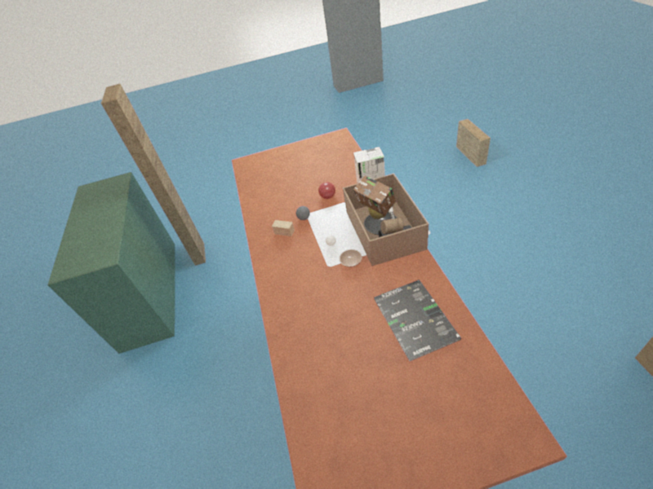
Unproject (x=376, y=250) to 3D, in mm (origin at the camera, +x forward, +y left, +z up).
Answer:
(1277, -162, -20)

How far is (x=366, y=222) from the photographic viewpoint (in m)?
1.447

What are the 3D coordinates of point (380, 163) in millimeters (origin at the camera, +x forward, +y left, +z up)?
(1502, -206, 309)

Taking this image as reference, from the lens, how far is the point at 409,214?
141.4cm

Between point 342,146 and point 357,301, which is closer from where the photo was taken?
point 357,301

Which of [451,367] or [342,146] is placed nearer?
[451,367]

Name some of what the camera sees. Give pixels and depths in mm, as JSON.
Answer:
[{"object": "box", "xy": [369, 164], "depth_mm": 1496}, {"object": "book", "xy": [416, 319], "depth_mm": 1147}, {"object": "cylinder", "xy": [392, 226], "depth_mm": 1278}]

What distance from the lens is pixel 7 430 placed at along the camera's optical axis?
2.017m

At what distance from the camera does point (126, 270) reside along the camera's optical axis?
1892 millimetres

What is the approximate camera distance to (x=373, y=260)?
51.38 inches

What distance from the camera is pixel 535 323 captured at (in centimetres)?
200.4

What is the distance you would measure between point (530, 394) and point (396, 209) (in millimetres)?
1069

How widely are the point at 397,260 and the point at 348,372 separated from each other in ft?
1.400

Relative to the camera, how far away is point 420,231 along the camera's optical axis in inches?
49.91

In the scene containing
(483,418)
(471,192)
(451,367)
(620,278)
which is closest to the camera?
(483,418)

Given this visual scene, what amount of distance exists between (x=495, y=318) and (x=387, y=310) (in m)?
1.137

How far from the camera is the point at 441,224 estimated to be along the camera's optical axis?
102.01 inches

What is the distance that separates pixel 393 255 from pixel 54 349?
2179mm
